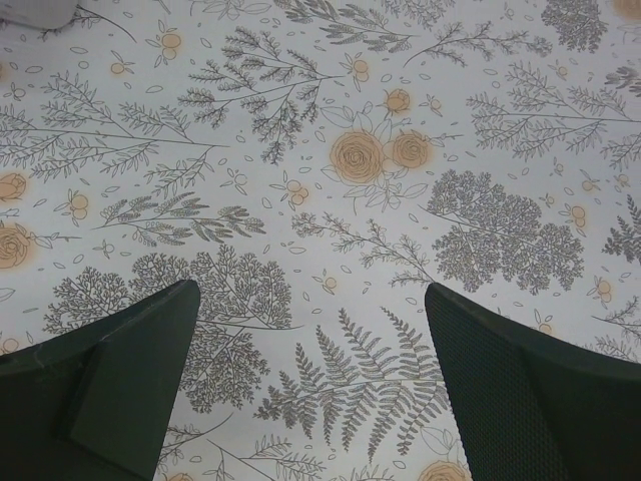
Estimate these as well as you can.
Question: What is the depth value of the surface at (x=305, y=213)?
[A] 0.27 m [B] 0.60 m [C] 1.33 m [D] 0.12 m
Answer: [A] 0.27 m

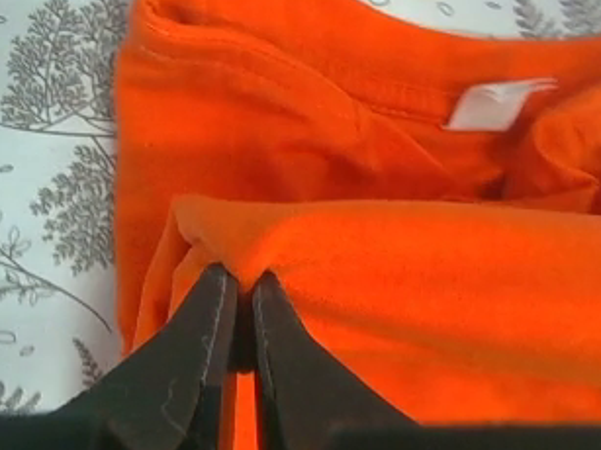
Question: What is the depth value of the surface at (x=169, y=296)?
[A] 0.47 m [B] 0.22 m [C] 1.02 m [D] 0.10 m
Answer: [B] 0.22 m

